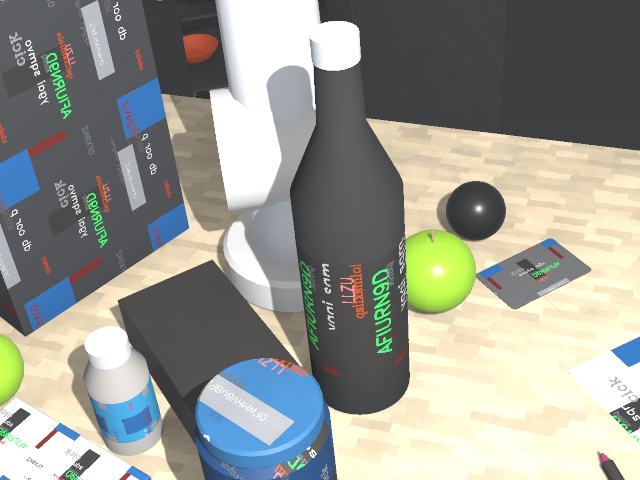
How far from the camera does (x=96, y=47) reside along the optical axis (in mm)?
788

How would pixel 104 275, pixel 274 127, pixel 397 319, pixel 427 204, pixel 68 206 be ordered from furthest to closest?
1. pixel 427 204
2. pixel 104 275
3. pixel 68 206
4. pixel 274 127
5. pixel 397 319

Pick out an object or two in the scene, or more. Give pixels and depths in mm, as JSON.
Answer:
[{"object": "bottle", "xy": [350, 239], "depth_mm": 650}]

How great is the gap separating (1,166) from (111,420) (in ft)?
0.698

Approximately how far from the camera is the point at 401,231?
0.676 meters

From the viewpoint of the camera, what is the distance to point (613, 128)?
214.7 centimetres

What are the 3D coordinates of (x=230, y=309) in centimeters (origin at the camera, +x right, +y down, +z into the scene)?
(-7.0, 5.5, 78.8)

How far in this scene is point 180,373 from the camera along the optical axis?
0.739 m

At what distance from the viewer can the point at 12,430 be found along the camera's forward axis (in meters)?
0.670

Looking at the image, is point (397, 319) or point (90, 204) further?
point (90, 204)

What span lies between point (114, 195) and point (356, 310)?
0.919 feet

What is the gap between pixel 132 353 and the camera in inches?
28.05

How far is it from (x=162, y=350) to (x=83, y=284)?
155 mm

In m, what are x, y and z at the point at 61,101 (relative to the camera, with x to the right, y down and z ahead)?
(-0.202, -0.108, 0.784)

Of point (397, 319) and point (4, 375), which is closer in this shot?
point (397, 319)

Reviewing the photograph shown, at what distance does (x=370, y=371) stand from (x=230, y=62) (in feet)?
0.835

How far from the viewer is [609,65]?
7.695 ft

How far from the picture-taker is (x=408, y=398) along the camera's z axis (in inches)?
30.24
